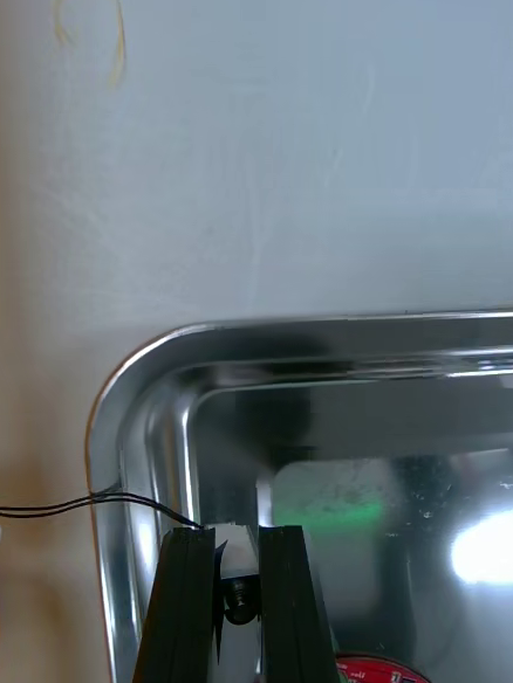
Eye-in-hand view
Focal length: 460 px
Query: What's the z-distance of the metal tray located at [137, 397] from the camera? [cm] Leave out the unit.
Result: 13.1
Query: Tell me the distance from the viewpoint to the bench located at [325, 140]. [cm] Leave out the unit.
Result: 15.0
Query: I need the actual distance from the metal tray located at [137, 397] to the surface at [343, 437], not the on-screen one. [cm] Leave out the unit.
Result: 7.9
